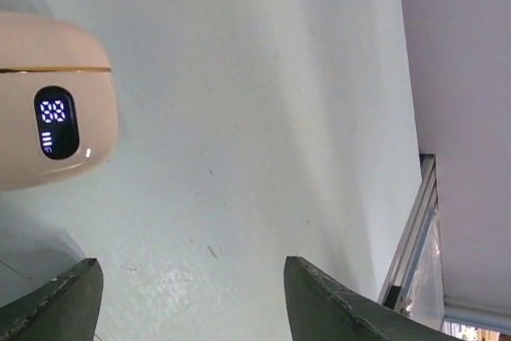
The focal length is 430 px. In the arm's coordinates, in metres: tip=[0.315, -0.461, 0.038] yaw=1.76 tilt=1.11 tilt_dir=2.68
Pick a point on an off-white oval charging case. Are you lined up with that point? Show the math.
Off-white oval charging case: at (11, 69)
Where the gripper would land if lowered straight down: (134, 259)
Gap right in the image ≈ -0.059 m
Gap up in the image ≈ 0.056 m
Image right, in the arm's axes = (cos(yaw), sin(yaw)) = (cos(1.76), sin(1.76)) = (-0.188, 0.982)
Image up, in the arm's axes = (-sin(yaw), cos(yaw)) = (-0.982, -0.188)
Move = gap right × image right + gap up × image up = -0.059 × (-0.188, 0.982) + 0.056 × (-0.982, -0.188) = (-0.044, -0.068) m
Goal = tip + move = (0.315, -0.461) + (-0.044, -0.068) = (0.271, -0.529) m
Distance to move = √((-0.044)² + (-0.068)²) = 0.081 m
Lined up (within 0.02 m)? 0.081 ≥ 0.02, so no
